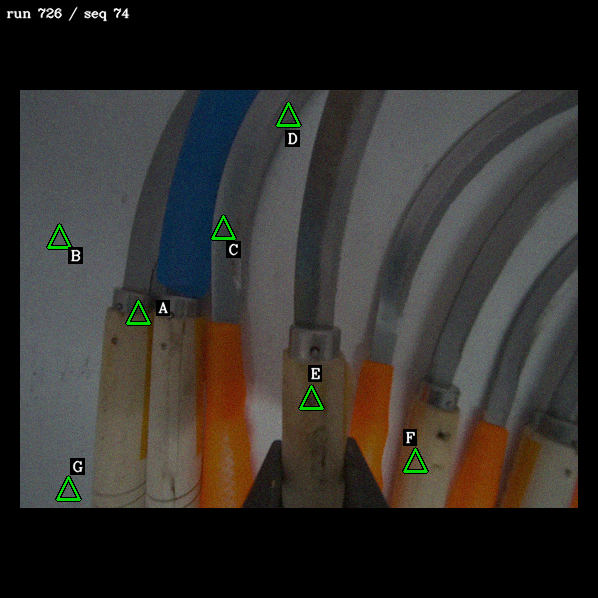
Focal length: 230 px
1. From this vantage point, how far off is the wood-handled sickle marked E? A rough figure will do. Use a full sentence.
Seen from the camera, the wood-handled sickle marked E lies at a depth of 7 centimetres.
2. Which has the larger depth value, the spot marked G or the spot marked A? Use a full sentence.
From the camera's viewpoint, the farther of the spot marked G and the spot marked A is the spot marked G.
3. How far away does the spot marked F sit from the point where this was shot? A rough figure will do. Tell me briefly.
The depth of the spot marked F is 11 centimetres.
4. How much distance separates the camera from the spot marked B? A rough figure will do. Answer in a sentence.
The camera's distance to the spot marked B comes out to 11 centimetres.
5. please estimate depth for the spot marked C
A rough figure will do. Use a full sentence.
The camera depth at the spot marked C is 10 centimetres.
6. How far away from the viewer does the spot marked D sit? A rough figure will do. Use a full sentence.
The camera depth at the spot marked D is 10 centimetres.
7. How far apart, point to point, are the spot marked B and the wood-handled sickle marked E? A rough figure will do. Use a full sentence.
The wood-handled sickle marked E lies at a distance from the spot marked B of about 14 centimetres.
